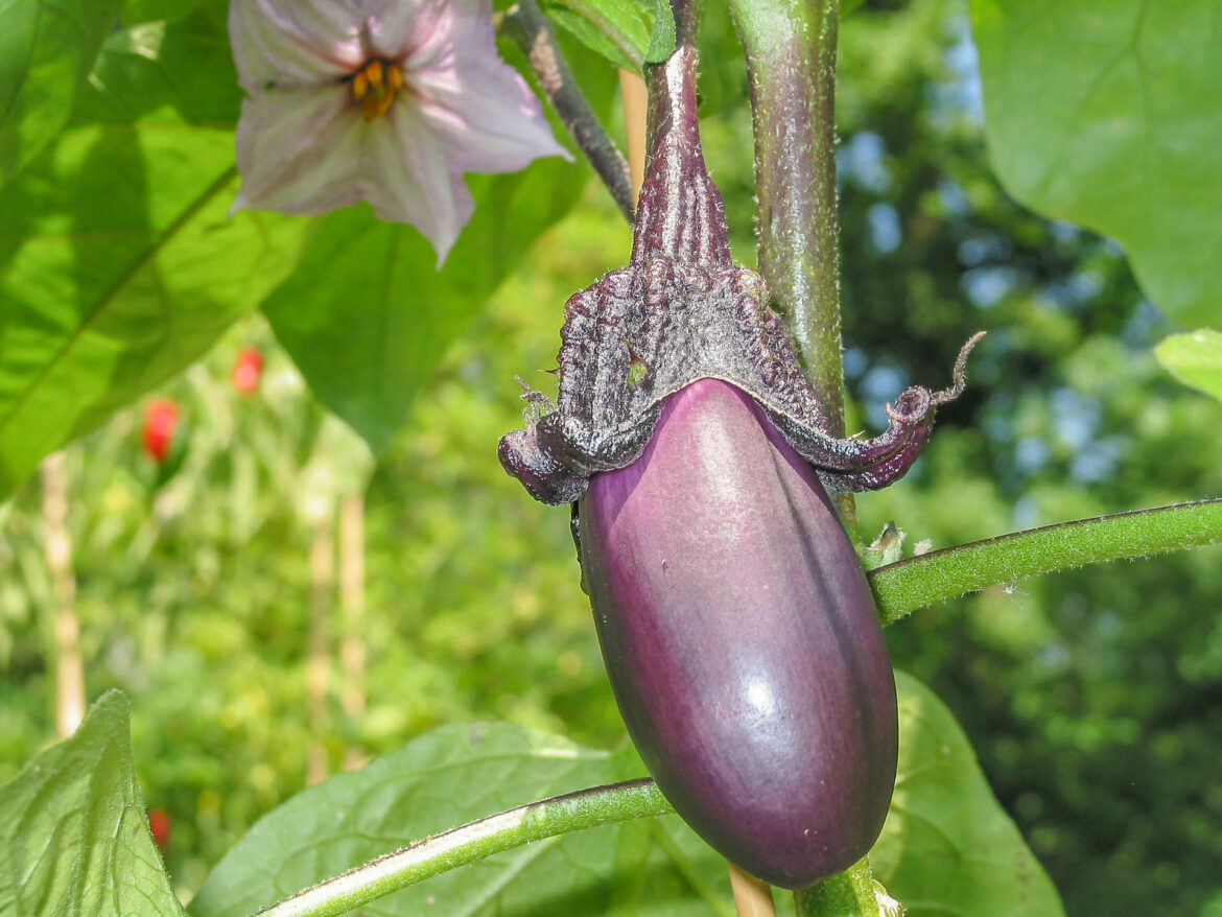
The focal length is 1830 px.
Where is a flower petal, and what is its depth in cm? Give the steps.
Position in the image: (415, 179)
Opposite edges: (378, 119), (453, 242)
Apparent size = √((453 − 378)² + (242 − 119)²) = 144 px
Actual size ≈ 2.7 cm
Distance from the camera = focal length × actual size / apparent size = 1830 × 2.7 / 144 = 34.3 cm
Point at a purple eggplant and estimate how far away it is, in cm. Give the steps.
Position in the image: (745, 639)
Opposite edges: (671, 398), (818, 878)
Apparent size = √((818 − 671)² + (878 − 398)²) = 502 px
Actual size ≈ 6.7 cm
Distance from the camera = focal length × actual size / apparent size = 1830 × 6.7 / 502 = 24.4 cm
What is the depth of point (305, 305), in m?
0.421
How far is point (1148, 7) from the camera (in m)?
0.374
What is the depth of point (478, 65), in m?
0.327
